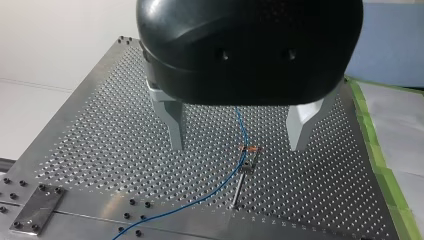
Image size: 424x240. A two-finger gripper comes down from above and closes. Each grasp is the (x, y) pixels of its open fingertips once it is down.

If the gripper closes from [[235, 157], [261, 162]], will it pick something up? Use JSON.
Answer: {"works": true}

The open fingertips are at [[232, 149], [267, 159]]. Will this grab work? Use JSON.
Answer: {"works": true}

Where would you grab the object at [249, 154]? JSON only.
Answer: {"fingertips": [[235, 155], [262, 163]]}

